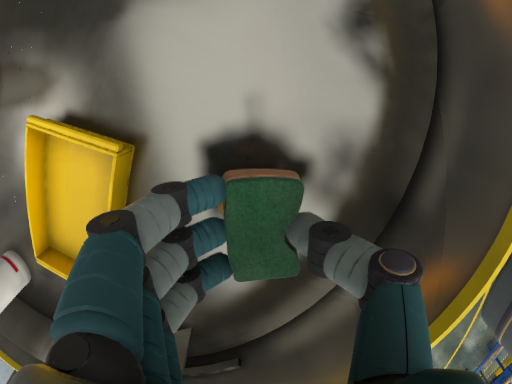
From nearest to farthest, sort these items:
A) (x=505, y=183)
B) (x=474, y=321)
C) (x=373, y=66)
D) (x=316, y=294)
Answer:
(x=505, y=183), (x=373, y=66), (x=316, y=294), (x=474, y=321)

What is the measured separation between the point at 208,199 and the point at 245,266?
72mm

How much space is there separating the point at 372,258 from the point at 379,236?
187 mm

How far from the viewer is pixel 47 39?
0.18m

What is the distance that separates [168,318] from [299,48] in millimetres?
252

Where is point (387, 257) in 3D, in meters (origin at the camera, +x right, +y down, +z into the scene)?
(0.075, 0.037, 0.120)

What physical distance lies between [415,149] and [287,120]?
6.13 inches

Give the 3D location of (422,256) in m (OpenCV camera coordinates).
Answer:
(0.173, 0.067, 0.204)

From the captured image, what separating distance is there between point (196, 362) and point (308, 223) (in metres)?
0.37

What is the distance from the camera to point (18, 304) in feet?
1.06

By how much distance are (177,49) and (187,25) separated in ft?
0.09

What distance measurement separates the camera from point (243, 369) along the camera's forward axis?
0.31 meters

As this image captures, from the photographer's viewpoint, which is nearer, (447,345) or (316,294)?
(316,294)

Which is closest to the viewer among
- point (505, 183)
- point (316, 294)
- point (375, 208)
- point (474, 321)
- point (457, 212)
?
point (505, 183)

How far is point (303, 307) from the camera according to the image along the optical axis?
31.5cm

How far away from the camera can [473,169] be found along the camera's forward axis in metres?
0.16

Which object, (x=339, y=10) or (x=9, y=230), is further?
(x=9, y=230)

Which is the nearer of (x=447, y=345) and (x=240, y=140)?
(x=240, y=140)

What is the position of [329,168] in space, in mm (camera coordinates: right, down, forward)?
(77, -24, 244)

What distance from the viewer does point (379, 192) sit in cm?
25.4

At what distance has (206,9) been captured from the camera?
0.606 ft

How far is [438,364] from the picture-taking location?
6.125 ft

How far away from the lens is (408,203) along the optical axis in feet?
0.83
